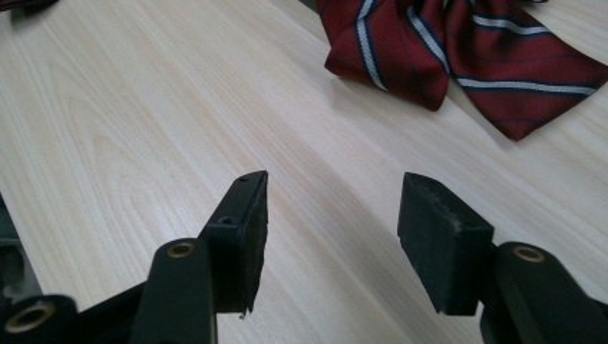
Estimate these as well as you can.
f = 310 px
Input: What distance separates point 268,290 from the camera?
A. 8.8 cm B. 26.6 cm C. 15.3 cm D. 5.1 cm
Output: C. 15.3 cm
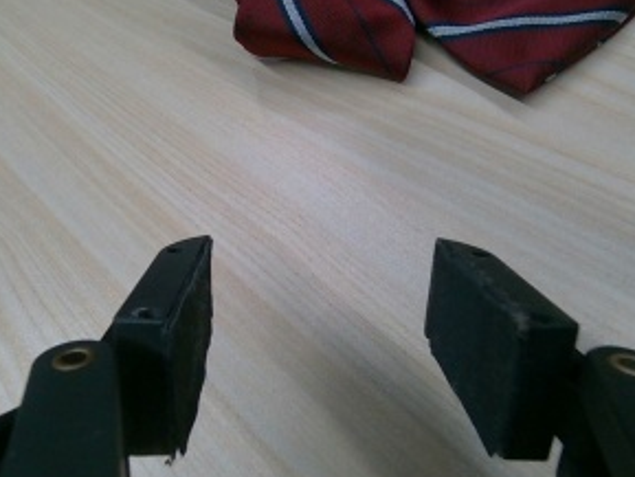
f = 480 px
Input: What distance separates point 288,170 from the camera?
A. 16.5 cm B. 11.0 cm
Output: A. 16.5 cm
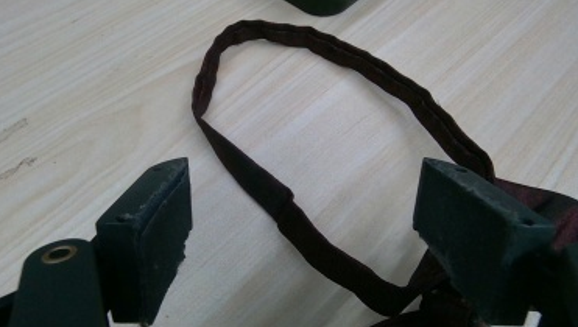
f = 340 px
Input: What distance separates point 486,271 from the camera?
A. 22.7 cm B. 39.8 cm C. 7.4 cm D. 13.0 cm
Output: C. 7.4 cm
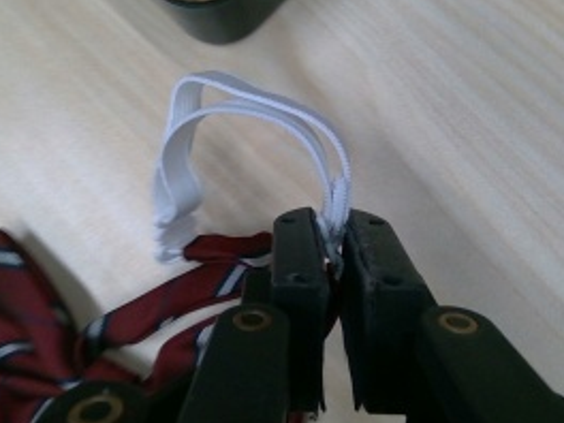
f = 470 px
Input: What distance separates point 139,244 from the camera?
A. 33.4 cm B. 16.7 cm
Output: B. 16.7 cm
